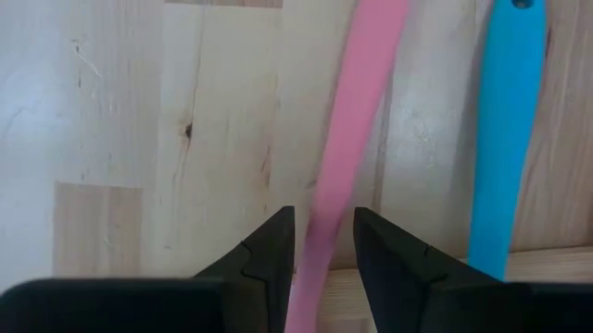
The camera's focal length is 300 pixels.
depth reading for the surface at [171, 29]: 0.116 metres
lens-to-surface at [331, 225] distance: 0.114 metres
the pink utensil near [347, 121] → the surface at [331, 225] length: 0.039 metres
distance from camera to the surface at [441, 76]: 0.110 metres
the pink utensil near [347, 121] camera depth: 0.112 metres
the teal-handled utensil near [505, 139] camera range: 0.103 metres
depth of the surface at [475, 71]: 0.109 metres
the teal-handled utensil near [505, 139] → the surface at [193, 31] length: 0.121 metres
